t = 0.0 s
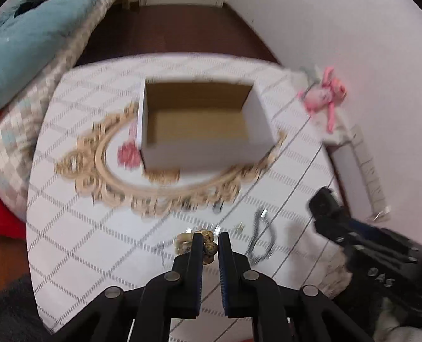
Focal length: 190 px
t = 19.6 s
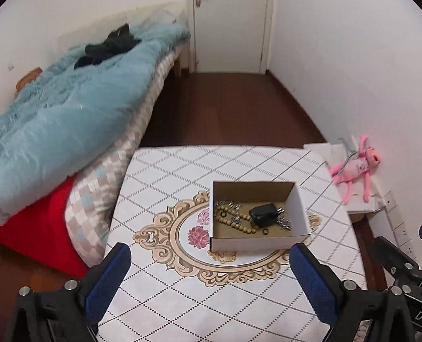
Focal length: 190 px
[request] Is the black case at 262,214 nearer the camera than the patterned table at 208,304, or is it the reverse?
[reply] patterned table
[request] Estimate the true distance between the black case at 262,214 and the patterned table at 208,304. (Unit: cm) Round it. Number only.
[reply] 19
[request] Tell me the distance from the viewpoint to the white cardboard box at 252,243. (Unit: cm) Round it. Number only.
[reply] 31
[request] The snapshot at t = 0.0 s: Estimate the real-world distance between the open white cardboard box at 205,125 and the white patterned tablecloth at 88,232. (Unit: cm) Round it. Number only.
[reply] 25
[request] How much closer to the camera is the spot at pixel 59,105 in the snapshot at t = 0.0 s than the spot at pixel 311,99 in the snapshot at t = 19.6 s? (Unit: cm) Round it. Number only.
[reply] 100
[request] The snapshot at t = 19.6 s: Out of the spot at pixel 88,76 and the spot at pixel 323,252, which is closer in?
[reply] spot at pixel 323,252
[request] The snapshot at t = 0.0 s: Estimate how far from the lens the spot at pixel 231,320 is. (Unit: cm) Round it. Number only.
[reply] 21
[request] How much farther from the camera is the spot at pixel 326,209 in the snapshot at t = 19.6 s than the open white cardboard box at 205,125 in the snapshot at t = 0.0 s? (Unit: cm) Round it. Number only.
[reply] 8
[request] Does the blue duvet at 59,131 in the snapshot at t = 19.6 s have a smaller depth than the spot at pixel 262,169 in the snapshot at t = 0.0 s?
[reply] nope
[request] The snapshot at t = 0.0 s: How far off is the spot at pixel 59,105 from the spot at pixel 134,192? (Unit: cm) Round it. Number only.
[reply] 26
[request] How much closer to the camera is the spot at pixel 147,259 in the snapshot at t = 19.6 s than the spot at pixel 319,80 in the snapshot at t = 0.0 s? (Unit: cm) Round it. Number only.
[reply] 42
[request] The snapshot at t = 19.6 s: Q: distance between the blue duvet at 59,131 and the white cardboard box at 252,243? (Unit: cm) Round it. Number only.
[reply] 50
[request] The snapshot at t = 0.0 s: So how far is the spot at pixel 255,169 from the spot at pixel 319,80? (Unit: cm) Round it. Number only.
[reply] 77
